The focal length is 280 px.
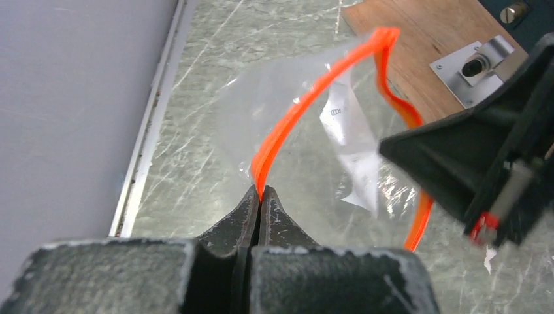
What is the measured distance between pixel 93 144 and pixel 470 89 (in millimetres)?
582

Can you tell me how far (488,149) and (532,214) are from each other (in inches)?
1.58

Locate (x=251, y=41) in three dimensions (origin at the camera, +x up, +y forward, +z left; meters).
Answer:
(0.215, 0.516, 0.045)

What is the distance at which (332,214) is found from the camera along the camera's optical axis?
0.408 meters

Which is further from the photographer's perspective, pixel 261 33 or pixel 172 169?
pixel 261 33

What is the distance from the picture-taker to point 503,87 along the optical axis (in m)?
0.131

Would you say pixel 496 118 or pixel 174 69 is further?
pixel 174 69

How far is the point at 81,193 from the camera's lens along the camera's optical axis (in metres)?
0.395

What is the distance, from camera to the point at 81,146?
389 millimetres

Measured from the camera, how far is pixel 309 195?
0.419 metres

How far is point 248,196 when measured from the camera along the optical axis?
12.4 cm

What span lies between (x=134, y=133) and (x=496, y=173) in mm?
506

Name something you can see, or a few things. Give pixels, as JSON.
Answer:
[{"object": "zip-top bag", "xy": [291, 127]}, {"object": "orange zipper", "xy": [307, 98]}]

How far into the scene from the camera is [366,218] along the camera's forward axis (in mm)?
403

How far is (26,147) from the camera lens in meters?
0.312

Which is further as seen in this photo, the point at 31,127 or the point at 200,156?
the point at 200,156

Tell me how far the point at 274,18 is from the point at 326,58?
0.132 meters

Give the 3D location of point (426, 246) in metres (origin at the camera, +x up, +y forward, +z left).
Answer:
(-0.120, 0.386, -0.208)
